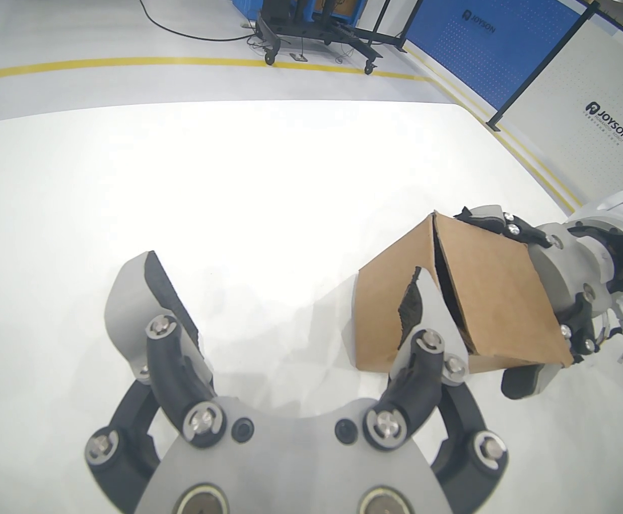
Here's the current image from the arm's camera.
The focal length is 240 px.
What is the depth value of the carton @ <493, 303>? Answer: 4.9 in.
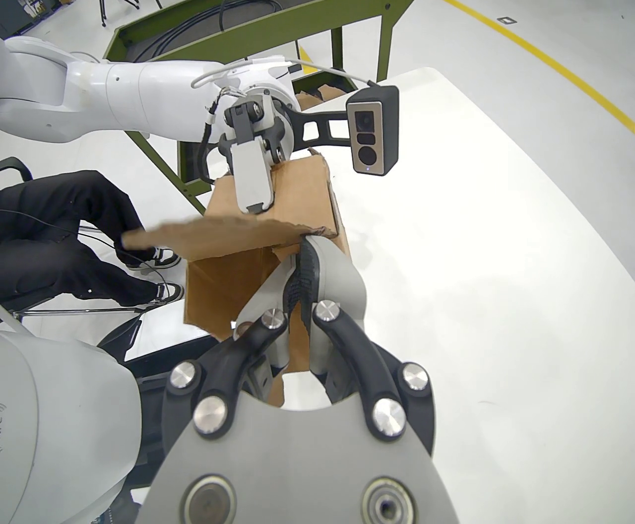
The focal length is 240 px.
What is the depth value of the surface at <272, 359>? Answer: 3.4 in.
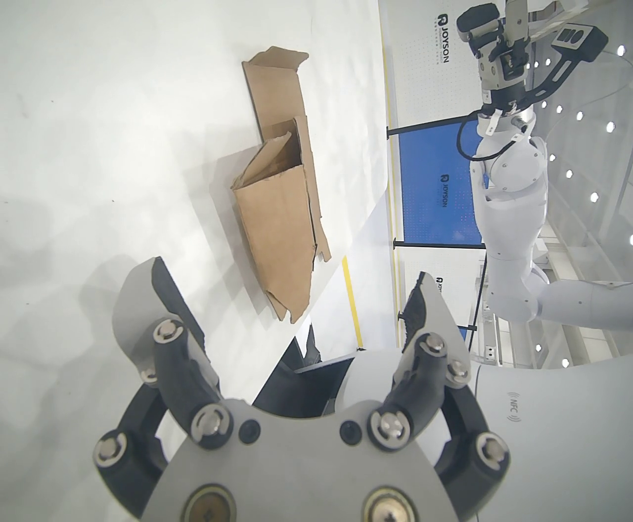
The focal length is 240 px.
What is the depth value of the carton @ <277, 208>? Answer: 7.3 in.
